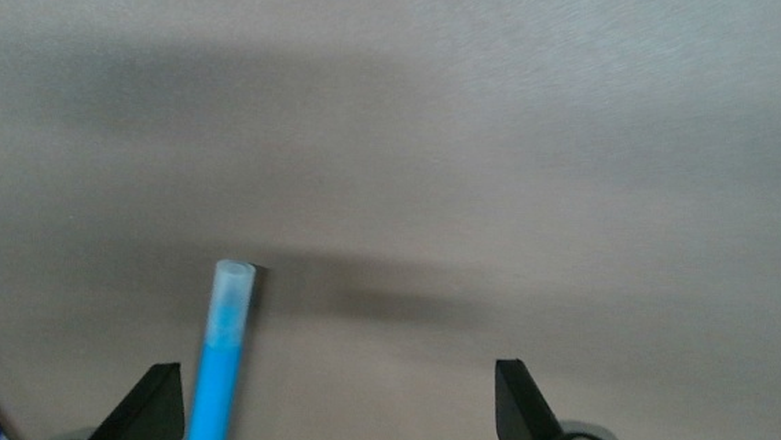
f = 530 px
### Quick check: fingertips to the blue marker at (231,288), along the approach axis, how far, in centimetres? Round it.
around 5cm

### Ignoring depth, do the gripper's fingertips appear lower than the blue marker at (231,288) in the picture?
yes

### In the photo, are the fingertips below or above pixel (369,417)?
above

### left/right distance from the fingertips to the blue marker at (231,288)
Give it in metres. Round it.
left 0.05m

